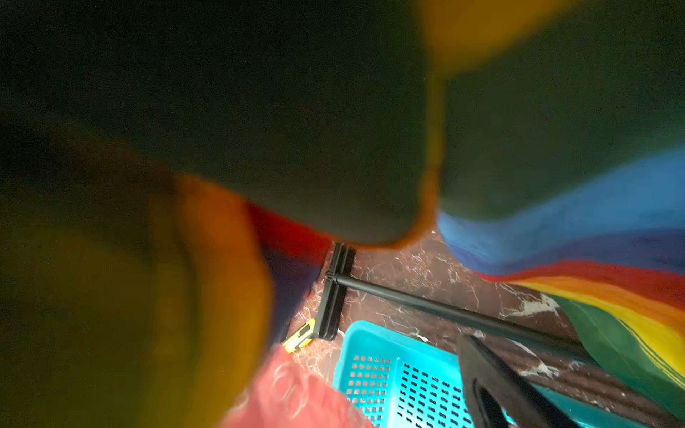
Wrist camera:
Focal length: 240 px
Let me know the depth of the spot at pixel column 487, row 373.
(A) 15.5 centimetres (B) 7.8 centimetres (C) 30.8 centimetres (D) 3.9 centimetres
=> (B)
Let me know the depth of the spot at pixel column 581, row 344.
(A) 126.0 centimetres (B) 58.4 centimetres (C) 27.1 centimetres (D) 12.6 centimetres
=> (C)
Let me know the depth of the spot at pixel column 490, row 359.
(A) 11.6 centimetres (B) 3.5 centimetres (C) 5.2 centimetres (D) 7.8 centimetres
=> (D)
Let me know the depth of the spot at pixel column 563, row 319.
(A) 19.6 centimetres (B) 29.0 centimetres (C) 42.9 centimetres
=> (B)
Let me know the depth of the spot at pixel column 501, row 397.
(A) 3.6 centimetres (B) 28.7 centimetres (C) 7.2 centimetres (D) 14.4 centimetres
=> (C)
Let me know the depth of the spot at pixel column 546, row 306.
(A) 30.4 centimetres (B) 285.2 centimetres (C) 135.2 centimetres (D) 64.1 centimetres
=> (A)
